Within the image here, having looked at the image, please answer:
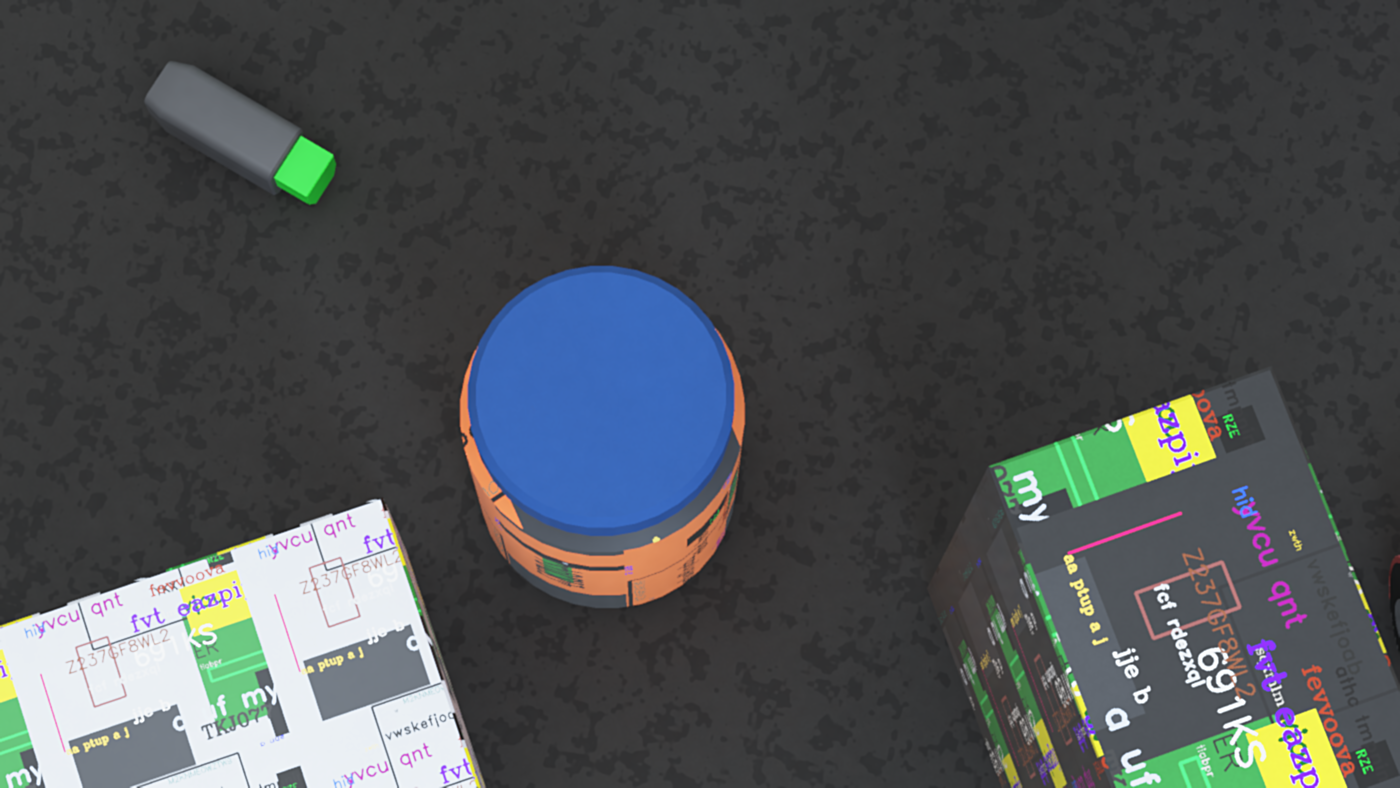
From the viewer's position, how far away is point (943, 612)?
87.0 centimetres

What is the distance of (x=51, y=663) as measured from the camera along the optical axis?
0.802 m

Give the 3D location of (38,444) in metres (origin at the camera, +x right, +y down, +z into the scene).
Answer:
(-0.167, 0.013, 0.891)

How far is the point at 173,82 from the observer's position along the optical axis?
0.892 meters

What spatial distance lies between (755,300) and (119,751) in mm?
207

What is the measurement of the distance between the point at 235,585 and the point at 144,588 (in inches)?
0.82

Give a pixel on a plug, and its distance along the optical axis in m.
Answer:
(238, 133), 0.889 m

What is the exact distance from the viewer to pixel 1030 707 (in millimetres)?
780

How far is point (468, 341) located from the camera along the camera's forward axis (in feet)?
2.946

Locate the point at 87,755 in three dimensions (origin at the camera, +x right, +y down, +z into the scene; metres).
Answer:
(-0.139, 0.082, 0.798)

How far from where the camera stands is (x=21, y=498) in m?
0.888

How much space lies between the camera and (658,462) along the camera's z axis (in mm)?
777

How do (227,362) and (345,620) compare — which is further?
(227,362)

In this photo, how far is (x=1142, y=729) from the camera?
0.710 m

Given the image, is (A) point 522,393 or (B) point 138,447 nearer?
(A) point 522,393

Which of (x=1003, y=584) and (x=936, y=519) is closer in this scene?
(x=1003, y=584)

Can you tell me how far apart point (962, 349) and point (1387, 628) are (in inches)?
5.03

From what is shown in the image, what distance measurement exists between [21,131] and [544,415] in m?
0.204
